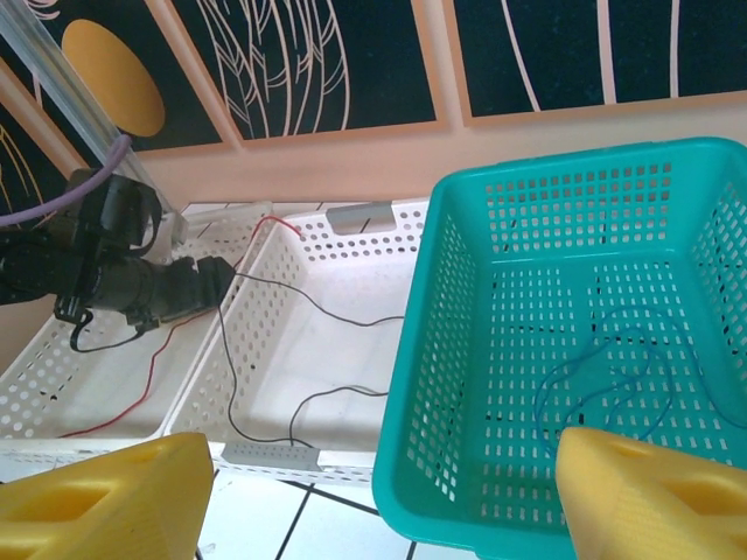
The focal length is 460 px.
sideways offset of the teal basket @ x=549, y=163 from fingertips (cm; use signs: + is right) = 16
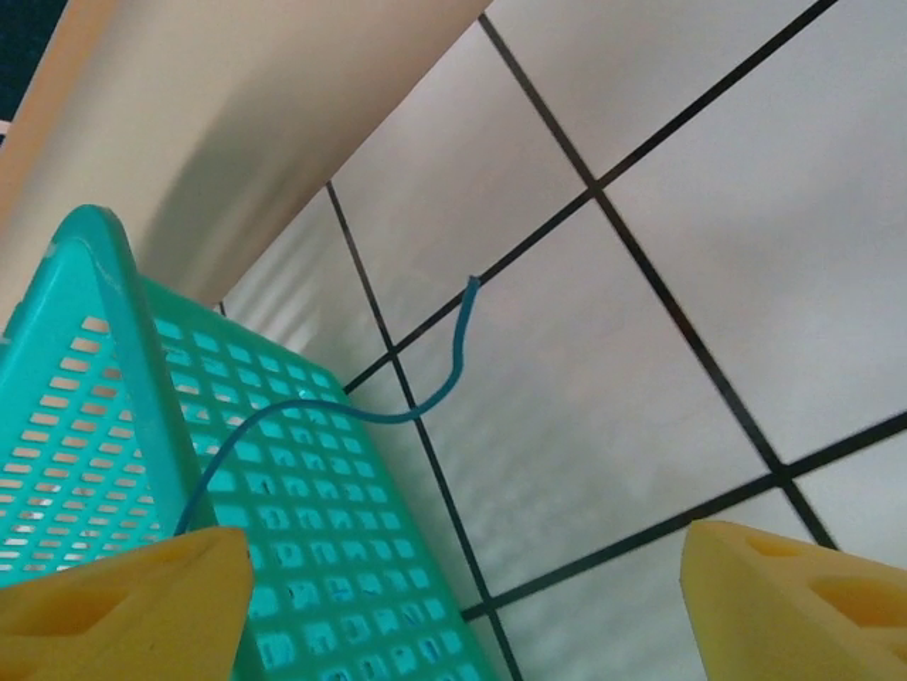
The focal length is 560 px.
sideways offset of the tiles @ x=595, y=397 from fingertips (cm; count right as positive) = 4
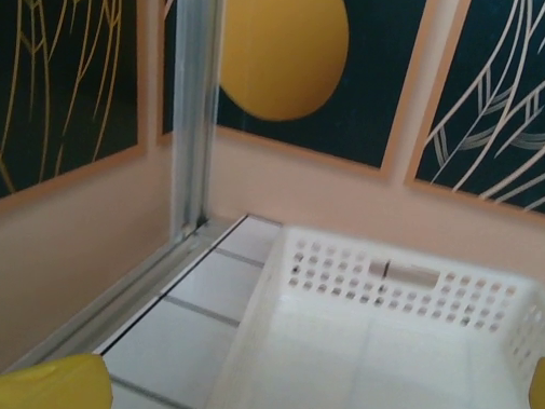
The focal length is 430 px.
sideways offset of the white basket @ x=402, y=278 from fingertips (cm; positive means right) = 8
